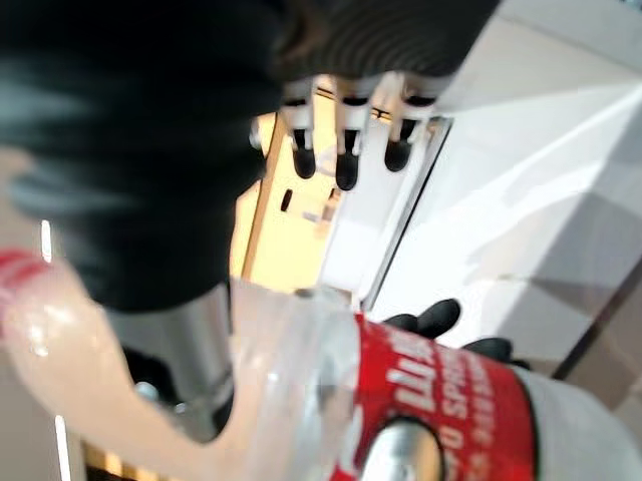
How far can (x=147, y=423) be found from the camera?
96mm

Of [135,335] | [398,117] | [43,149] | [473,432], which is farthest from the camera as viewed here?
[398,117]

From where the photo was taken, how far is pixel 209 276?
0.064 metres

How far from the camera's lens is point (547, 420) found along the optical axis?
99mm

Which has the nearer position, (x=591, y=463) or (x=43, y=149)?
(x=43, y=149)

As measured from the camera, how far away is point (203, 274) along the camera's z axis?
0.063 meters

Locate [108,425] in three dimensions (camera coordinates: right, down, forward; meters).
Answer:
(-0.060, 0.052, 0.097)

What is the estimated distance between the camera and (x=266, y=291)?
11.3 cm

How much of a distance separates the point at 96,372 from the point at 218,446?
0.043 m

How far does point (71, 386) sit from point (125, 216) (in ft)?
0.253

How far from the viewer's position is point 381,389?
96 mm

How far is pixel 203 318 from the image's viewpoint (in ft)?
0.224

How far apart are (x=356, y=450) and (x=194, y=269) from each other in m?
0.071

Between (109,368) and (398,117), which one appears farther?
(398,117)

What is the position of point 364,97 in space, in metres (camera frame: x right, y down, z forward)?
(0.025, -0.068, 0.136)

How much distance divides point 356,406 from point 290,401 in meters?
0.020

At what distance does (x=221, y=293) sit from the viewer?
0.070 m

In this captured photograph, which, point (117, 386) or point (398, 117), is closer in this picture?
point (117, 386)

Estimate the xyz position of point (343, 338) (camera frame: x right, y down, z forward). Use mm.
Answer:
(12, 27, 103)

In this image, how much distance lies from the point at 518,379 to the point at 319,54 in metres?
0.117

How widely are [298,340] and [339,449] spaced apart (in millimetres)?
33

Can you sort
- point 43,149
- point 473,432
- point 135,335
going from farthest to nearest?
point 473,432 > point 135,335 > point 43,149

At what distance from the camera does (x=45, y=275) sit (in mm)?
102
